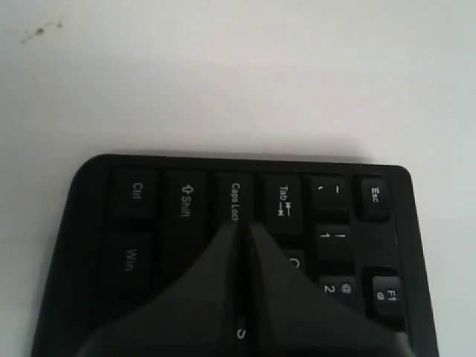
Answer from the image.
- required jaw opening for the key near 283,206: 1.5 cm
